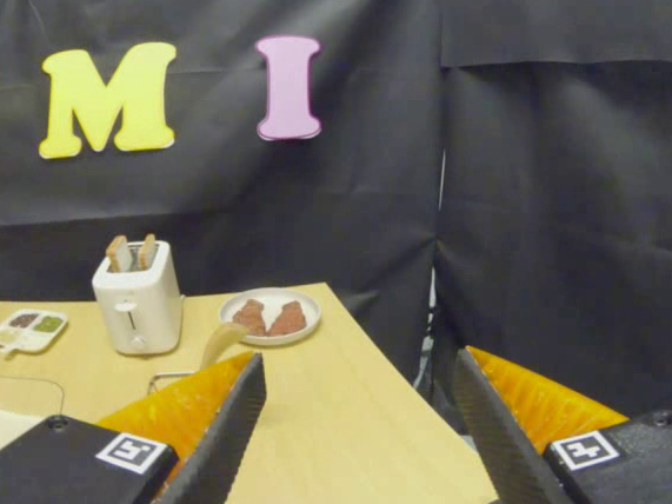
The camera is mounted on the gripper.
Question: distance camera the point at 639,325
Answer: about 63.8 centimetres

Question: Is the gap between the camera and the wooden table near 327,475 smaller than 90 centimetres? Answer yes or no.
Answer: yes

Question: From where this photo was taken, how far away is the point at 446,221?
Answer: about 112.6 centimetres

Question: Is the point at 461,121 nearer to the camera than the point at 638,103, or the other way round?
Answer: the point at 638,103

